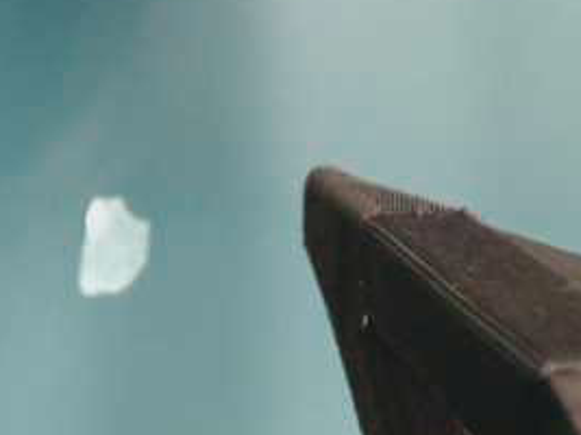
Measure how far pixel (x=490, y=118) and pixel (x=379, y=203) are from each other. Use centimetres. 12.2
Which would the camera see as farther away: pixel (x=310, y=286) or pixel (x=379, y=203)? pixel (x=310, y=286)
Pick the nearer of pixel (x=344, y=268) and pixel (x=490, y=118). pixel (x=344, y=268)
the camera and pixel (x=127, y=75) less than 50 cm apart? Yes.
